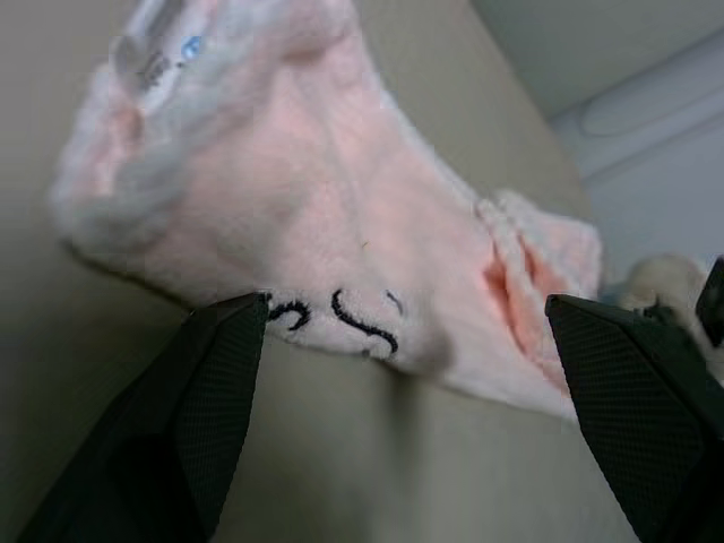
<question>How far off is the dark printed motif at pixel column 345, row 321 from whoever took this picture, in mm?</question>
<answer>123 mm</answer>
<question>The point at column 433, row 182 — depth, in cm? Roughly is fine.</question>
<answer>22 cm</answer>
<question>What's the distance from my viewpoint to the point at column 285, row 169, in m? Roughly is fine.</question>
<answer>0.11 m</answer>
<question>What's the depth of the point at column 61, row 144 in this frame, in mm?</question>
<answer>87 mm</answer>
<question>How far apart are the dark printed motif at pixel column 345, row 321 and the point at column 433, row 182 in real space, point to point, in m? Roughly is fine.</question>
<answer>0.12 m</answer>
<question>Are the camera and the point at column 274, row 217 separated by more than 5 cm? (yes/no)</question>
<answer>Yes</answer>
